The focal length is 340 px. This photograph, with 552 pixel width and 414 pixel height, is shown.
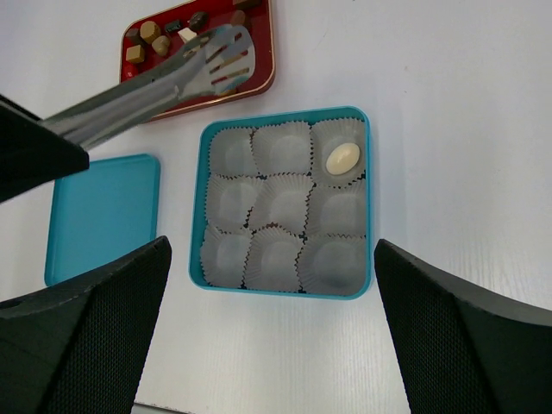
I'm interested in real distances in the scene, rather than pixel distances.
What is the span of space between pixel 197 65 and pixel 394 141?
0.22m

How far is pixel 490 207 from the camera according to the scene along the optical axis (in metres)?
0.32

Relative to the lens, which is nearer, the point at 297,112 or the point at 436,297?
the point at 436,297

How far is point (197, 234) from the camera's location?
37.1 cm

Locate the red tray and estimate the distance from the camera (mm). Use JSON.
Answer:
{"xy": [259, 82], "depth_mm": 427}

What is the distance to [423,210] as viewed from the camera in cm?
33.8

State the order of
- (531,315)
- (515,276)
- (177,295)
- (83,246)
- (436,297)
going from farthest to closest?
(83,246), (177,295), (515,276), (436,297), (531,315)

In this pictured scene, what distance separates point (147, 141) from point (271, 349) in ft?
1.06

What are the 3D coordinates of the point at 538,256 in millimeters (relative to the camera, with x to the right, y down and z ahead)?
(233, 44, 298)

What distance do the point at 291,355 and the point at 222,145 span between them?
0.821ft

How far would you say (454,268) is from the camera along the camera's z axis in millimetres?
319

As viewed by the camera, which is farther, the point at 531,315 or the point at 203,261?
the point at 203,261

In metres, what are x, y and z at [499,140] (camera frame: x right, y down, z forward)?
(0.217, -0.065, 0.326)

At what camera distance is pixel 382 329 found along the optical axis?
330mm

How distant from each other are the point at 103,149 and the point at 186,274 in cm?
24.1

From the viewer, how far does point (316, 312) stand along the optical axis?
1.162ft

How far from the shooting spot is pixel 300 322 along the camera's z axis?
358mm

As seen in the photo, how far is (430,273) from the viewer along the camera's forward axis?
10.3cm
